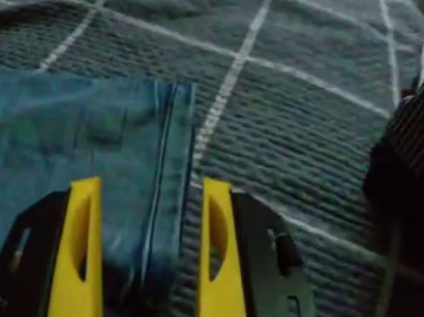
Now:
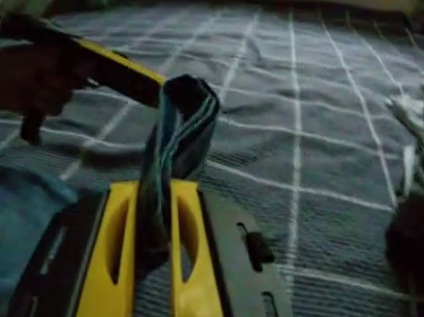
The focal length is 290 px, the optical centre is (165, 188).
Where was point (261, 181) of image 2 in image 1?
[190, 41]
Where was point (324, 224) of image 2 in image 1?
[271, 115]
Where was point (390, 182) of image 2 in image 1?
[397, 78]
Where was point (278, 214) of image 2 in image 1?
[199, 87]
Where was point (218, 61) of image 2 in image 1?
out of view
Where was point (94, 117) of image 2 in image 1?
out of view
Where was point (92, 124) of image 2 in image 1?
out of view
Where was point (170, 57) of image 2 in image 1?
out of view
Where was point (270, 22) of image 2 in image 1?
out of view
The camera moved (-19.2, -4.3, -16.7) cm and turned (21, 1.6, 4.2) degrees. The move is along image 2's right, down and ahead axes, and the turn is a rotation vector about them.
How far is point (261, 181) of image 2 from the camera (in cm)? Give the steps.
Match in image 1: (190, 41)
Lens distortion: too large to triangulate
Estimated depth: about 60.1 cm
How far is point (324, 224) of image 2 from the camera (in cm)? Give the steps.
Match in image 1: (271, 115)
Lens distortion: too large to triangulate
Estimated depth: about 50.9 cm
